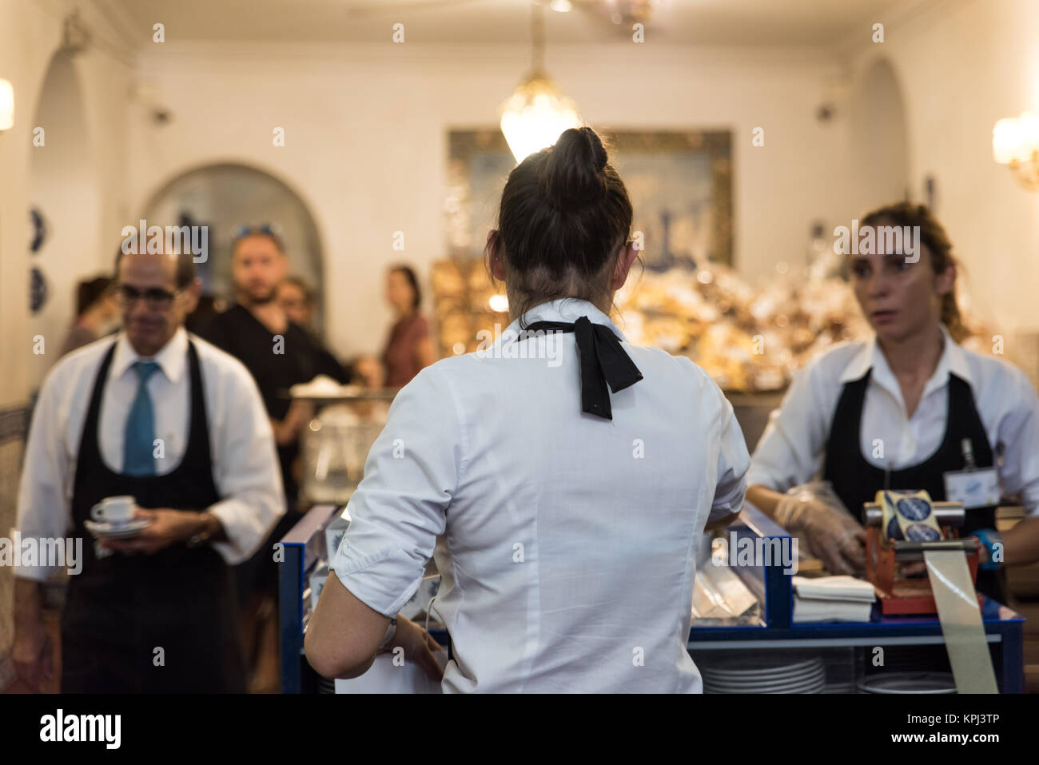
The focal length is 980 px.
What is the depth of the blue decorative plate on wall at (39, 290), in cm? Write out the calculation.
Opposite edges: (38, 266), (38, 313)
True size ≈ 28.0 cm
Size in the image = 313 - 266 = 47 px
Distance from the camera = focal length * true size / size in the image = 980 * 28.0 / 47 = 583.8 cm
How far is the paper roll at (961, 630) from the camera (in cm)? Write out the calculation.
Opposite edges: (943, 550), (979, 693)
True size ≈ 28.0 cm
Size in the image = sqrt((979 - 943)^2 + (693 - 550)^2) = 147 px
Distance from the camera = focal length * true size / size in the image = 980 * 28.0 / 147 = 186.7 cm
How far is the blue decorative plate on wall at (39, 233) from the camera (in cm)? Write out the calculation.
Opposite edges: (35, 206), (35, 254)
True size ≈ 29.4 cm
Size in the image = 254 - 206 = 48 px
Distance from the camera = focal length * true size / size in the image = 980 * 29.4 / 48 = 600.2 cm
